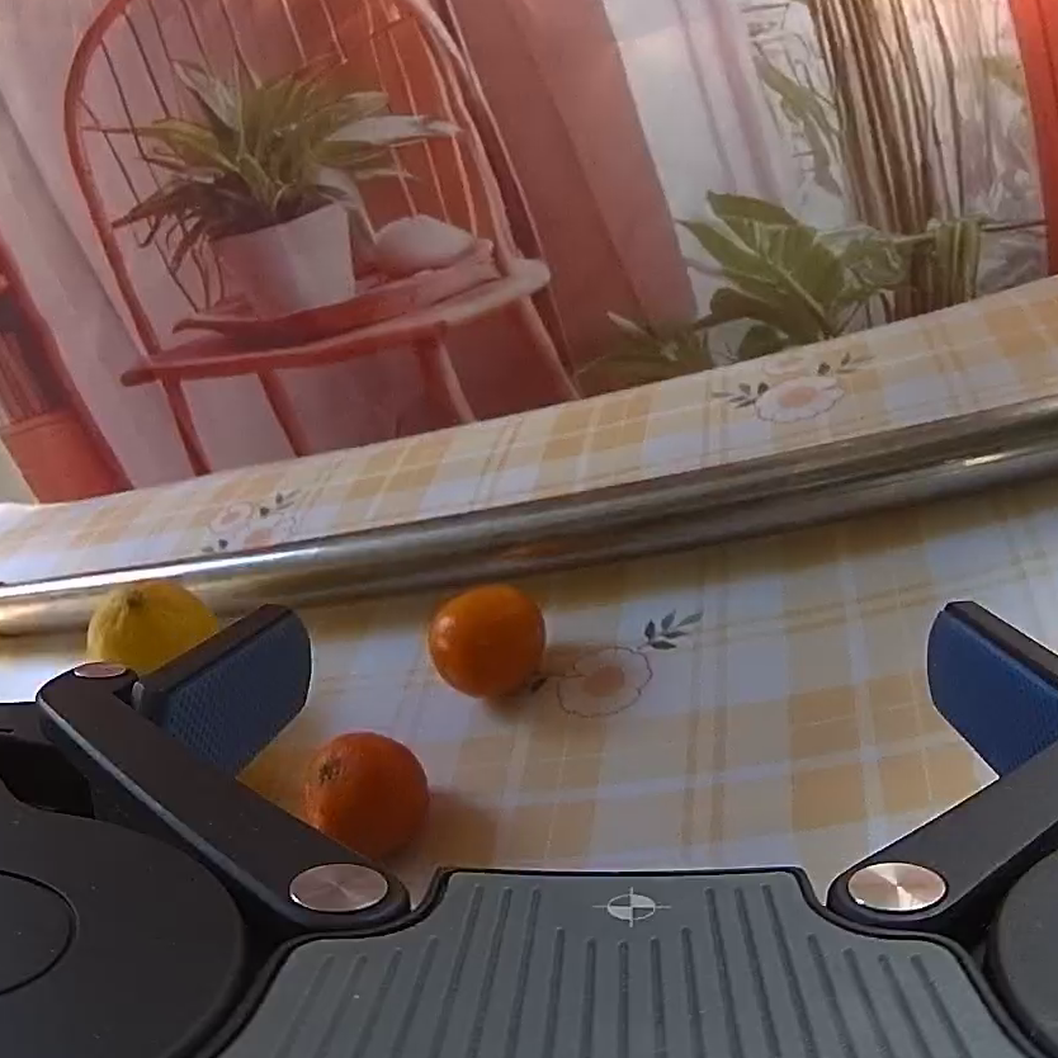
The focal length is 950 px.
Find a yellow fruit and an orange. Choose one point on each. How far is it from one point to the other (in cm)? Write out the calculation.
Yellow fruit: at (145, 626), depth: about 30.5 cm
Orange: at (483, 638), depth: about 29.4 cm
Gap across the image: about 12.8 cm
Depth gap = 30.5 - 29.4 = 1.1 cm
Straight-line distance = sqrt(gap across the image^2 + depth gap^2) = sqrt(12.8^2 + 1.1^2) = 12.8 cm
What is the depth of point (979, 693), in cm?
11.4
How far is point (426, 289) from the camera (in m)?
0.786
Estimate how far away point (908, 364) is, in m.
0.405
